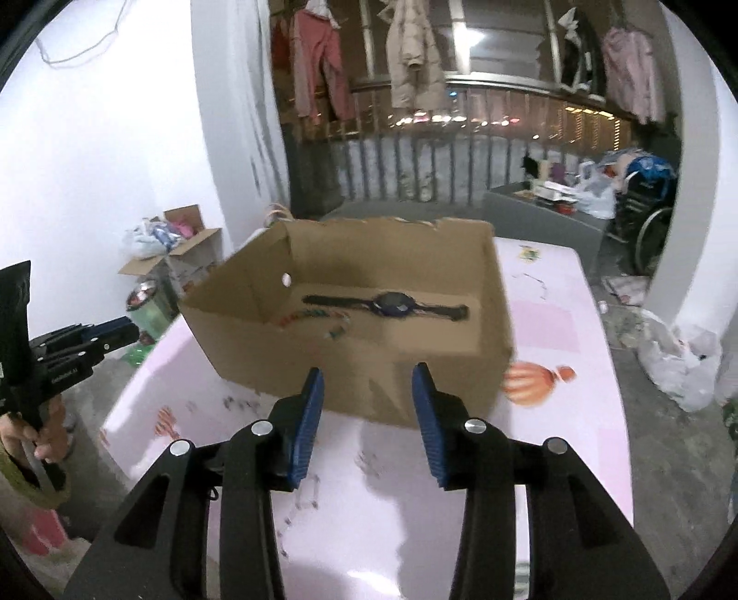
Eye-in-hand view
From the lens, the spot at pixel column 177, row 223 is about 119.3 cm away.
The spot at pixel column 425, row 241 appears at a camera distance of 34.1 cm.
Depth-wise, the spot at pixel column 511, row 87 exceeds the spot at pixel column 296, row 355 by 111.9 cm.
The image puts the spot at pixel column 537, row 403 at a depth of 22.8 cm.
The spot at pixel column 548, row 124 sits 139.5 cm from the camera.
